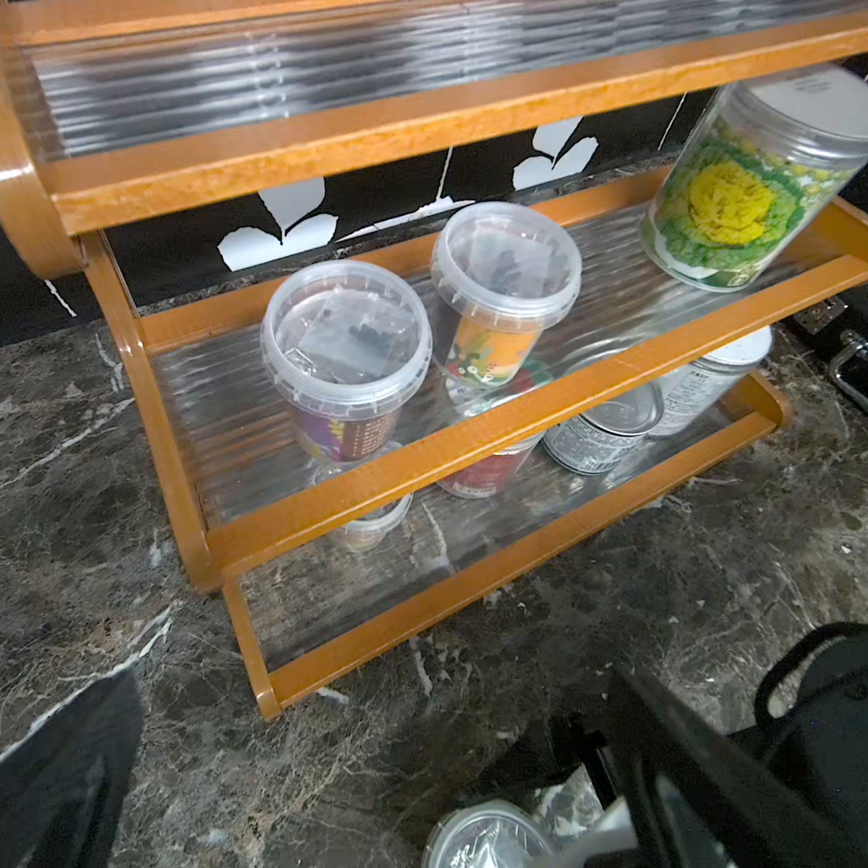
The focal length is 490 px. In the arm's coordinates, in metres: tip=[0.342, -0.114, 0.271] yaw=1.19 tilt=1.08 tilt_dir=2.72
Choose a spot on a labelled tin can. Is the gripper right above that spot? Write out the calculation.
Labelled tin can: at (590, 444)
Spot straight below the gripper: (347, 756)
Offset right in the image ~ 0.179 m
Offset up in the image ~ 0.184 m
Image right, in the arm's axes = (cos(yaw), sin(yaw)) = (cos(1.19), sin(1.19)) = (0.372, 0.928)
Image up, in the arm's axes = (-sin(yaw), cos(yaw)) = (-0.928, 0.372)
Move = offset right * image right + offset up * image up = 0.179 * (0.372, 0.928) + 0.184 * (-0.928, 0.372) = (-0.104, 0.235) m
New position = tip + move = (0.342, -0.114) + (-0.104, 0.235) = (0.238, 0.121) m
Length of the move = sqrt((-0.104)**2 + 0.235**2) = 0.257 m
Lined up (within 0.02 m)? 0.257 >= 0.02, so no
